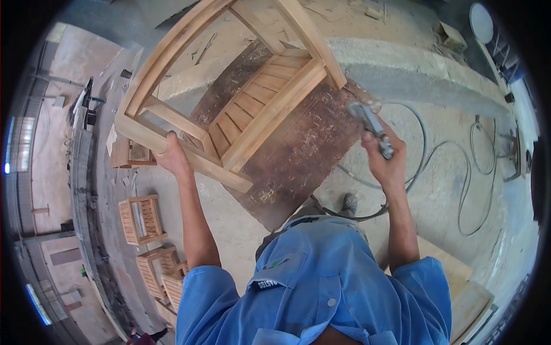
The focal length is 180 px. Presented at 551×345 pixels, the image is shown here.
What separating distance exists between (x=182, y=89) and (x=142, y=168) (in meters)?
1.379

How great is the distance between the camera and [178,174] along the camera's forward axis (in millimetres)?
355

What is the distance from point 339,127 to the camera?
636 mm

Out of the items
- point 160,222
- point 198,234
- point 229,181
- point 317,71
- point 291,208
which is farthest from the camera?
point 160,222

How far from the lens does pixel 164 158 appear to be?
352mm

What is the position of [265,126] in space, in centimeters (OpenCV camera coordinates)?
(-2.8, -14.7, 46.1)

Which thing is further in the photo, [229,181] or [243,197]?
[243,197]

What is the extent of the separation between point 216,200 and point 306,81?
130.2 centimetres

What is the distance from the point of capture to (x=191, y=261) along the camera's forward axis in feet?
1.041

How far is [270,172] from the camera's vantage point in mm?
723

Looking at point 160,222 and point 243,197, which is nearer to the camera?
point 243,197

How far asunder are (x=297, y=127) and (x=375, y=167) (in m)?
0.481

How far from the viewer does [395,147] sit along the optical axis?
0.222 meters

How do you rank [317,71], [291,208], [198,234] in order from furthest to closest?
[291,208] → [317,71] → [198,234]

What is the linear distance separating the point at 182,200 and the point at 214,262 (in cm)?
15.4

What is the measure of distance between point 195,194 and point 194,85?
99.9 centimetres

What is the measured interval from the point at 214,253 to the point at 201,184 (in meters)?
1.280

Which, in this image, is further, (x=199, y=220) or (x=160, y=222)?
(x=160, y=222)

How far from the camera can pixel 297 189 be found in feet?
2.267

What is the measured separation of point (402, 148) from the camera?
0.732 ft

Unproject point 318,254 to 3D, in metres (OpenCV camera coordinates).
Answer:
(0.082, 0.138, 0.307)

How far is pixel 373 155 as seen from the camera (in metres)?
0.243

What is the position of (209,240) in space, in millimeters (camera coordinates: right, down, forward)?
(-145, 131, 356)
